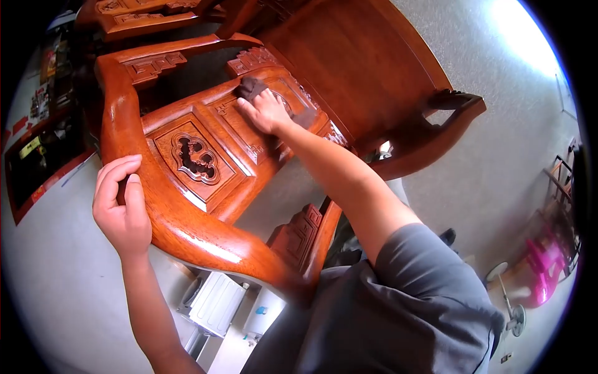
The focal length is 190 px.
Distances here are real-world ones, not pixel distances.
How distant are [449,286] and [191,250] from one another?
0.308 metres

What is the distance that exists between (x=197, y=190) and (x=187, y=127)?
0.127 m

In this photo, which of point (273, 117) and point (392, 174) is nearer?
point (273, 117)

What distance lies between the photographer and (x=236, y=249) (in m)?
0.271

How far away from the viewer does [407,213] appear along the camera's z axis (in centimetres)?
23.8

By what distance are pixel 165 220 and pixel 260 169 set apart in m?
0.226

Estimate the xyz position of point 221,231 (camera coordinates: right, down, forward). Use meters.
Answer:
(-0.105, 0.059, 0.271)

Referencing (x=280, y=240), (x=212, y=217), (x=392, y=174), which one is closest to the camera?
(x=212, y=217)

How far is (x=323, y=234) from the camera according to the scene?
1.461 feet

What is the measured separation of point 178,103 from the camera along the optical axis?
0.964 ft

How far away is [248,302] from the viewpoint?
1889 millimetres

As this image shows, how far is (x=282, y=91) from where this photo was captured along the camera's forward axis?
52.6 cm

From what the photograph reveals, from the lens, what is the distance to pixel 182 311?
1611 mm

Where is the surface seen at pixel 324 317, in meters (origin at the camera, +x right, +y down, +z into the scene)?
(0.040, 0.155, 0.200)

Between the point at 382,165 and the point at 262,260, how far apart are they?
0.416m

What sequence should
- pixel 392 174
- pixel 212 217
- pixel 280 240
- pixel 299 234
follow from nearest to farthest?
1. pixel 212 217
2. pixel 280 240
3. pixel 299 234
4. pixel 392 174

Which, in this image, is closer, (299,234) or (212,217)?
(212,217)

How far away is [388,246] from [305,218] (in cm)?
24.0

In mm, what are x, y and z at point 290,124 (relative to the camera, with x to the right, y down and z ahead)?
(-2, -143, 392)

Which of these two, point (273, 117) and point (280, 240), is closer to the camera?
point (280, 240)

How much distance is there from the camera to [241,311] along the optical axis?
73.37 inches

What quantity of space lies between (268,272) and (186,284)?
281.8 centimetres

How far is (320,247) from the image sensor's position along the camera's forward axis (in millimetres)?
415
